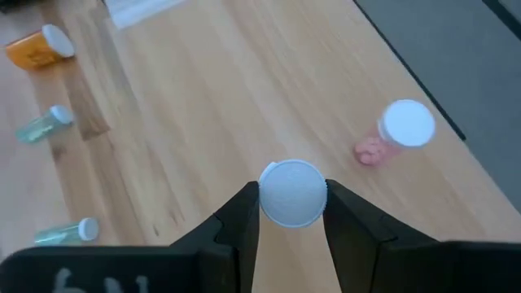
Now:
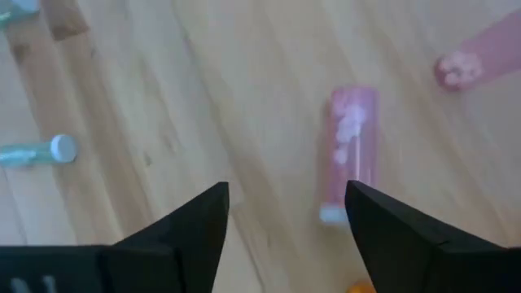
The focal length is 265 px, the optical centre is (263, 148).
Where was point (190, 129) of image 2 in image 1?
[190, 203]
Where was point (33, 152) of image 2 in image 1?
[64, 234]
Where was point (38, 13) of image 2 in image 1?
[73, 123]
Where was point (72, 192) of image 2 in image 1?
hidden
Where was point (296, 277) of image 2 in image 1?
out of view
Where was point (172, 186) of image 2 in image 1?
hidden
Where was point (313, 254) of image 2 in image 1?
out of view
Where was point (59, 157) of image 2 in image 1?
[84, 237]
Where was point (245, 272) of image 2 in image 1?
out of view
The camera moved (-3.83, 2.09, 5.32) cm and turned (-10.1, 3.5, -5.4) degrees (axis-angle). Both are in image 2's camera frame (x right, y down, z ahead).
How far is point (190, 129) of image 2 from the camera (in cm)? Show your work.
In image 1: (190, 203)
Lens distortion: small
Without the rotation = (190, 203) rotated by (10.1, -3.5, 5.4) degrees = (171, 148)
Shift in x = 171 - 190 = -19 px
Pixels from centre = 171 - 263 = -92 px
Depth = (focal length * move right - pixels from centre * move ahead) / shift = (265 * (-3.83) - (-92) * 5.32) / (-19) = (-1014.95 - (-489.44)) / (-19) = -525.51 / (-19) = 27.7 cm
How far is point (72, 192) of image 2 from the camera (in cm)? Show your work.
In image 1: hidden, so can't triangulate
Estimated depth ≈ 26.9 cm
